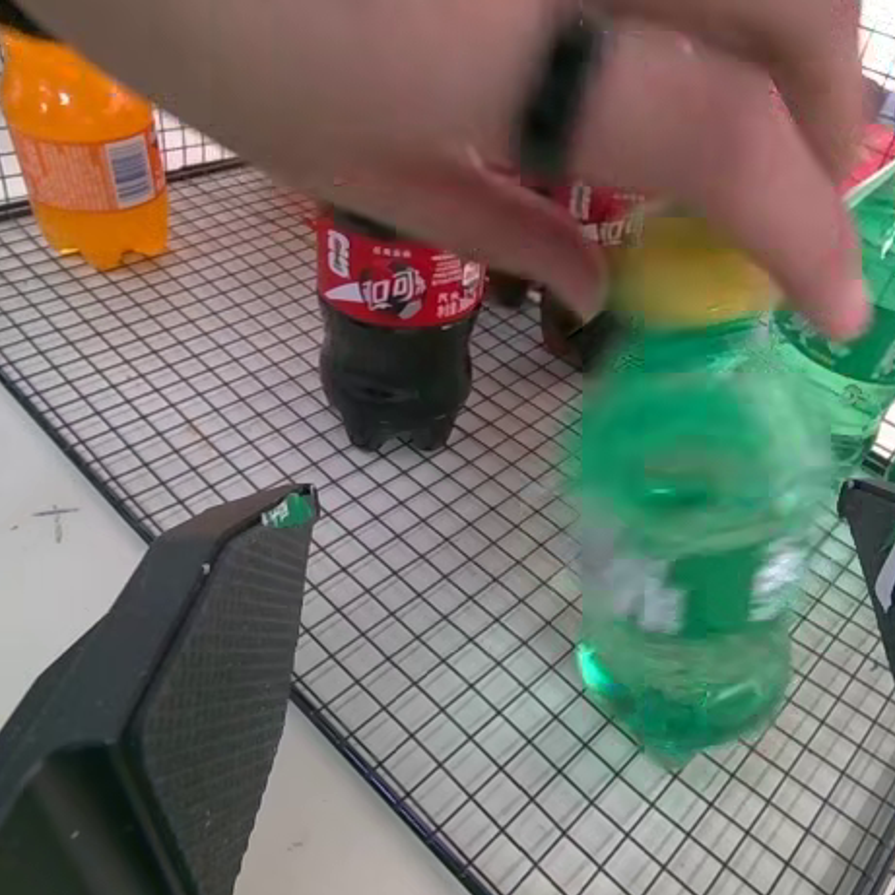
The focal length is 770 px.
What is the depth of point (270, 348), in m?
0.370
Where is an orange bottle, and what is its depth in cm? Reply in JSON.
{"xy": [82, 131], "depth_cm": 33.3}
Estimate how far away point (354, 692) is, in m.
0.245
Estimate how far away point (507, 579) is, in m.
0.288
